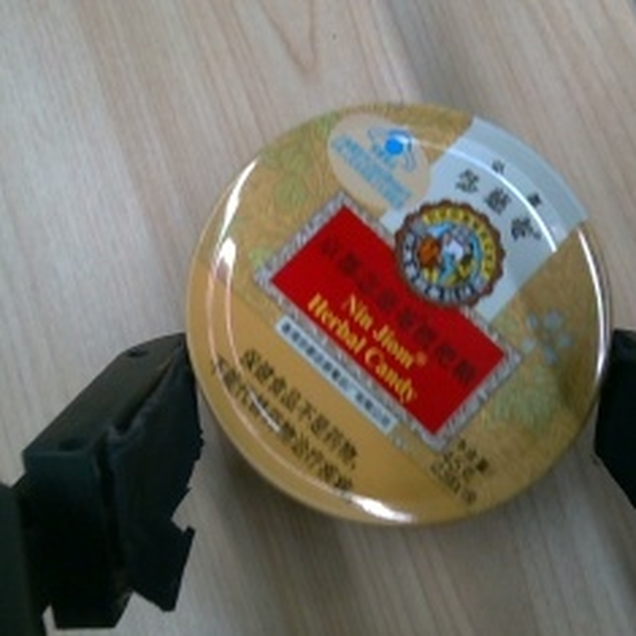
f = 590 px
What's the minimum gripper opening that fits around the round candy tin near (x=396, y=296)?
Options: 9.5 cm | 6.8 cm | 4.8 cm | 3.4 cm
6.8 cm
